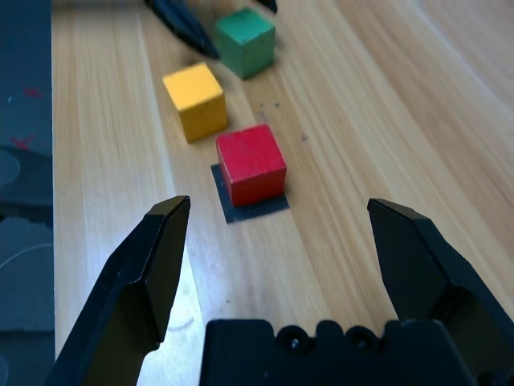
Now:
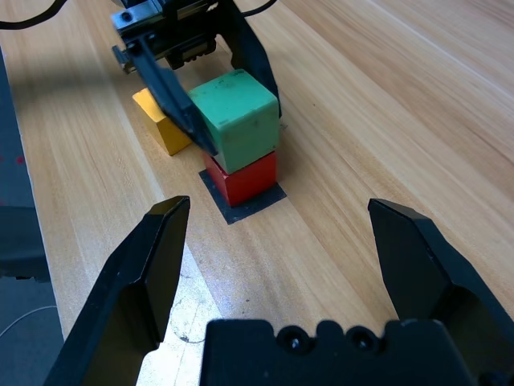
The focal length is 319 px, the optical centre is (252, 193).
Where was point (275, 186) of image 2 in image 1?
[280, 195]
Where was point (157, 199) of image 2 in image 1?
[166, 183]
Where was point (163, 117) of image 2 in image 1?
[185, 107]
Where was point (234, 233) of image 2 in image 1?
[230, 233]
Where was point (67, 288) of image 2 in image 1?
[66, 250]
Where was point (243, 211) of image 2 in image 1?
[244, 214]
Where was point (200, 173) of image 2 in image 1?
[212, 166]
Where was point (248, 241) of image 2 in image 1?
[242, 244]
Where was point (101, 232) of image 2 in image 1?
[107, 204]
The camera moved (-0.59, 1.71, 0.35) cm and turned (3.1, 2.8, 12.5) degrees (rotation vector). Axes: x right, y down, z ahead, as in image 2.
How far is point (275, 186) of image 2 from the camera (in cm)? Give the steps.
Match in image 1: (280, 195)
Lens distortion: small
Without the rotation = (280, 195) rotated by (-3.1, -2.8, -12.5) degrees = (266, 208)
Disparity in y = 208 - 186 = 22 px
Pixels from centre = 208 - 193 = 15 px
Depth = (focal length * move down - pixels from centre * move ahead) / disparity = (319 * 1.71 - 15 * 0.35) / 22 = (545.49 - 5.25) / 22 = 540.24 / 22 = 24.6 cm
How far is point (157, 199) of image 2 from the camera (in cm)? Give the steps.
Match in image 1: (166, 183)
Lens distortion: small
Without the rotation = (166, 183) rotated by (-3.1, -2.8, -12.5) degrees = (151, 221)
Disparity in y = 221 - 199 = 22 px
Pixels from centre = 221 - 193 = 28 px
Depth = (focal length * move down - pixels from centre * move ahead) / disparity = (319 * 1.71 - 28 * 0.35) / 22 = (545.49 - 9.8) / 22 = 535.69 / 22 = 24.3 cm
